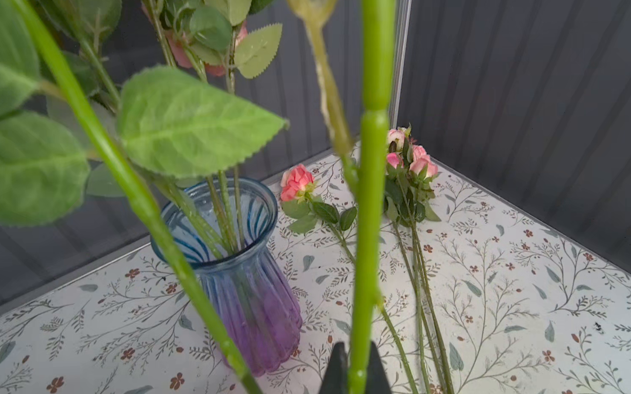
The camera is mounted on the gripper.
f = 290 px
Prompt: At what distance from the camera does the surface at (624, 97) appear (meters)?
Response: About 0.374 m from the camera.

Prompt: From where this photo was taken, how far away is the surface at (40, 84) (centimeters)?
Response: The depth is 8.9 cm.

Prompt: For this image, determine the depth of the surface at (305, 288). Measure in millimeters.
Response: 449 mm from the camera.

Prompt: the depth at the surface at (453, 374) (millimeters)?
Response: Estimated at 343 mm.

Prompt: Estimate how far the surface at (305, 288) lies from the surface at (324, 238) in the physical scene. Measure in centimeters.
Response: About 9.7 cm, straight-line.

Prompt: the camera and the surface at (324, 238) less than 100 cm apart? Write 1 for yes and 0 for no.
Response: 1

